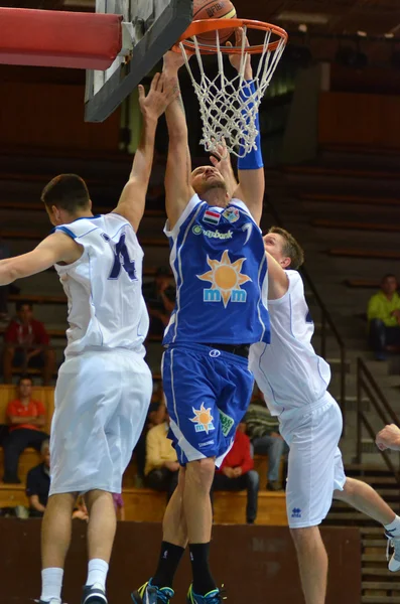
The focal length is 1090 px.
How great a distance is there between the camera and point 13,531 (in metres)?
8.30

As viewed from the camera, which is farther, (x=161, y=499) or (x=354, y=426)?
(x=354, y=426)

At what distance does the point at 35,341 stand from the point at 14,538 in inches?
273

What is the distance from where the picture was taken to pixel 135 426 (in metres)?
6.29

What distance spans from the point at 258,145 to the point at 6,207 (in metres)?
13.3

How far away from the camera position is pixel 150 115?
6637mm

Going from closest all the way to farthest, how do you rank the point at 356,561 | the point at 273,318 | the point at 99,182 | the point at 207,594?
the point at 207,594, the point at 273,318, the point at 356,561, the point at 99,182

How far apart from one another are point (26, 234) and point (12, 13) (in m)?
12.4

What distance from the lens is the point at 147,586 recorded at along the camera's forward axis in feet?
20.3

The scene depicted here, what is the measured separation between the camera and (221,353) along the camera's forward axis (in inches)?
250

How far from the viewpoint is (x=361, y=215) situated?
21734mm

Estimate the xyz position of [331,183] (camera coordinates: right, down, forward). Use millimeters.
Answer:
(2752, -2469, 22828)

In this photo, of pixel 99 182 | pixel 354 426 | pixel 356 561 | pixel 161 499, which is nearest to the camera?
pixel 356 561

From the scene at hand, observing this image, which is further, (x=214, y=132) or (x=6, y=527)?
(x=6, y=527)

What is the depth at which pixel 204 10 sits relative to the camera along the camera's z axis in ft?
21.7

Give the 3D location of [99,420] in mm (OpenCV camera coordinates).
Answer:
(-562, 660, 6102)

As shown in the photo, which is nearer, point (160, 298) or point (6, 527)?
point (6, 527)

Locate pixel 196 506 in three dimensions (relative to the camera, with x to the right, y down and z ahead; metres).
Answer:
(-0.02, 1.13, 6.03)

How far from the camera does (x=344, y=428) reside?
1487 cm

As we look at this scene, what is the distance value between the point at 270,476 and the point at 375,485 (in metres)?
2.05

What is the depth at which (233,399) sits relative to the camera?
640cm

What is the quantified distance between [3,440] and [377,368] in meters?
6.57

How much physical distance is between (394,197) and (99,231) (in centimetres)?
1724
